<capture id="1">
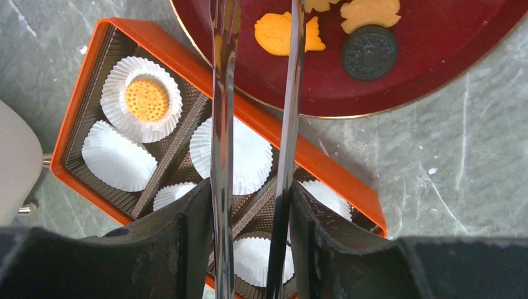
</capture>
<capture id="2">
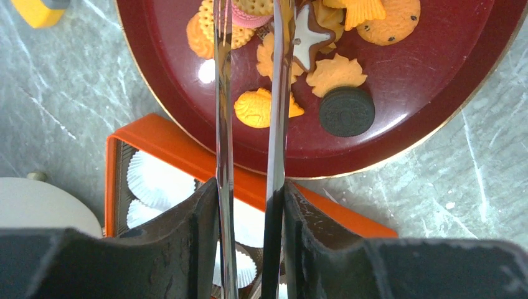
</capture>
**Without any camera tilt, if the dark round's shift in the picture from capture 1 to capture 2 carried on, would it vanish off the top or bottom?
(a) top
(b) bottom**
(b)

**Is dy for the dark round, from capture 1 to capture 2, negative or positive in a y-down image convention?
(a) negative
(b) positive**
(b)

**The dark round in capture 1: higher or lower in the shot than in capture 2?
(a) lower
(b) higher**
(b)

